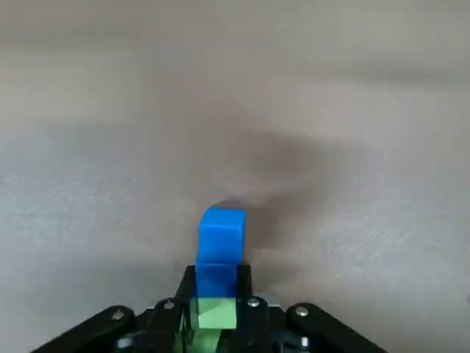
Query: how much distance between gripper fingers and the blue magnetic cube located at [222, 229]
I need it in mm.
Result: 43
